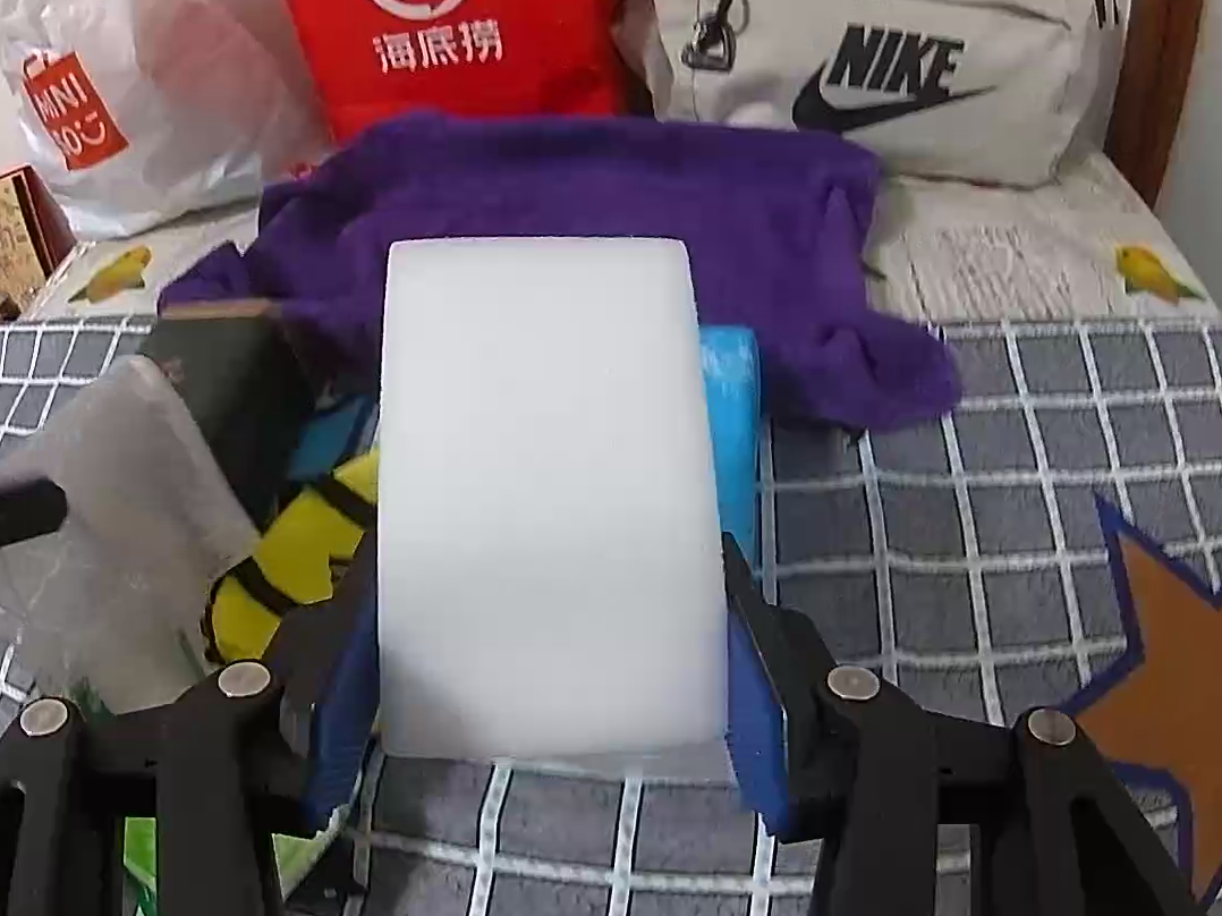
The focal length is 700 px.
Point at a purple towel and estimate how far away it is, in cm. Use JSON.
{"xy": [770, 213], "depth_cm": 37.6}
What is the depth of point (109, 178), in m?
0.452
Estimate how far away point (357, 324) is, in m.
0.321
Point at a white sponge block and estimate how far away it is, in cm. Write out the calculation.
Location: (549, 557)
Endpoints: (378, 500), (714, 495)
Size in pixels = √((714 − 378)² + (500 − 495)²) = 336 px
Physical size ≈ 5.0 cm
Distance from the camera = focal length × physical size / size in pixels = 700 × 5.0 / 336 = 10.4 cm
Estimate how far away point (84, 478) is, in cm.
20.0
